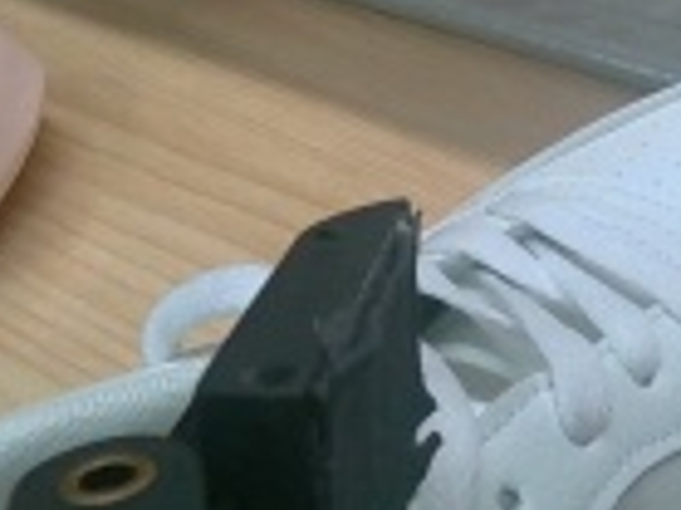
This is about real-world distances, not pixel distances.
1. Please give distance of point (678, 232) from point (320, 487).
roughly 0.116 m
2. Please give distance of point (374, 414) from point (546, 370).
roughly 0.062 m
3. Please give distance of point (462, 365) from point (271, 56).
roughly 0.218 m
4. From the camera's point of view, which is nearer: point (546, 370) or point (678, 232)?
point (546, 370)
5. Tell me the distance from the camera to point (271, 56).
roughly 0.348 m
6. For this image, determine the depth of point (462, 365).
roughly 0.148 m
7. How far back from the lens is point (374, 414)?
roughly 0.085 m
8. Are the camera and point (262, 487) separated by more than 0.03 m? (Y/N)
Y
